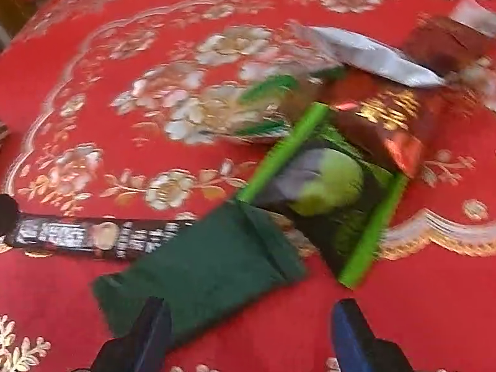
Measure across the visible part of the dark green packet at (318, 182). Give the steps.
True size ~ 6.0 cm
Endpoints: (275, 147), (381, 234)
Apparent size = sqrt((381 - 275)**2 + (234 - 147)**2) = 137 px
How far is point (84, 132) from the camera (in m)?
0.271
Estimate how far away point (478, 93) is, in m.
0.194
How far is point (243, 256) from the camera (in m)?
0.174
